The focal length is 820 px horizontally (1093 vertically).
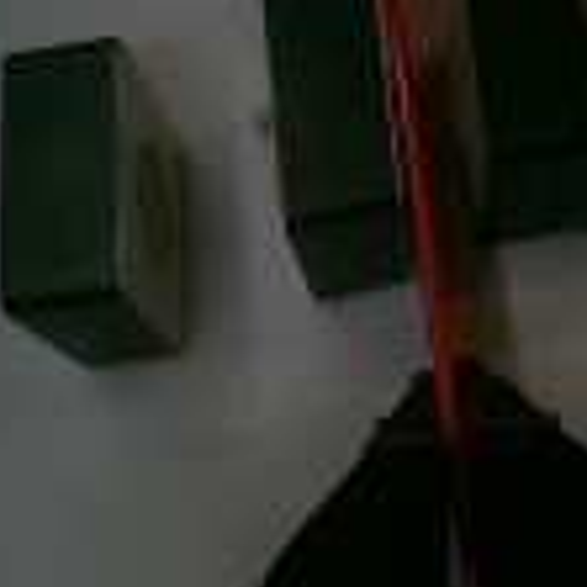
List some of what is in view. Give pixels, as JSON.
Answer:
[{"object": "red knife", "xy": [399, 2]}]

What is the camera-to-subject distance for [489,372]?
0.127 m

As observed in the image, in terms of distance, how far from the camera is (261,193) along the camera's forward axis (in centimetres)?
16.2

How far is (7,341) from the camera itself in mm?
167

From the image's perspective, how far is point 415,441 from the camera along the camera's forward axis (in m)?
0.110

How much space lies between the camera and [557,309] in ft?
0.481

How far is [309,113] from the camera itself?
0.126 metres
